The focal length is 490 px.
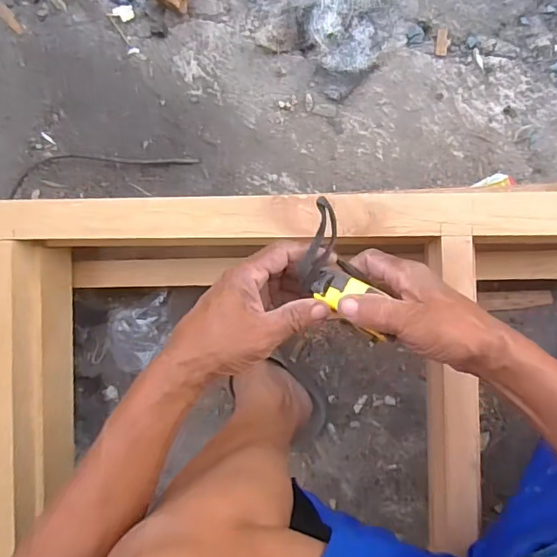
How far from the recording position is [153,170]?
75.2cm

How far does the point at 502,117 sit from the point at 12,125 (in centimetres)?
73.1

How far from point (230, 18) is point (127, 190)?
11.66 inches

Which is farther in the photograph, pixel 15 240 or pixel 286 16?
pixel 286 16

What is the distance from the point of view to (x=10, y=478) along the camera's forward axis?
24.73 inches

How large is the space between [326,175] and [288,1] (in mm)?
256

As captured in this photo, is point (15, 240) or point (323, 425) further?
point (323, 425)

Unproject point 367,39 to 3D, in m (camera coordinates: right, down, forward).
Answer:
(0.126, -0.335, 0.650)

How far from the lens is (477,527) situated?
532mm

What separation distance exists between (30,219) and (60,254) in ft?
0.26

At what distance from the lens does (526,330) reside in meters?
0.68

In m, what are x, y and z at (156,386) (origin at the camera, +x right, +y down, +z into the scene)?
(-0.086, 0.076, 0.386)

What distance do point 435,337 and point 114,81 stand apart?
61.8cm

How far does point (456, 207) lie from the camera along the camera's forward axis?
0.50 m

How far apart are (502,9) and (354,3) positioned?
0.21 meters

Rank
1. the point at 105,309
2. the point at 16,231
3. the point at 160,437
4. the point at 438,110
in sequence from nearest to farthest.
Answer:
1. the point at 160,437
2. the point at 16,231
3. the point at 438,110
4. the point at 105,309

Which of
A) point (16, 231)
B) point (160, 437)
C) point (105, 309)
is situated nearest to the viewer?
point (160, 437)

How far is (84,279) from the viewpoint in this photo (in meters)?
0.69

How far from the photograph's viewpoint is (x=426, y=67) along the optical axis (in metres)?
0.65

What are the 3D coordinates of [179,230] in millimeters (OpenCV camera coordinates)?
(-104, -56, 554)

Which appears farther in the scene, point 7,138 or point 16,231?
point 7,138

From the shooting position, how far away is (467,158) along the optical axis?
0.66 meters

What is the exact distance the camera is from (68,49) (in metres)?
0.76
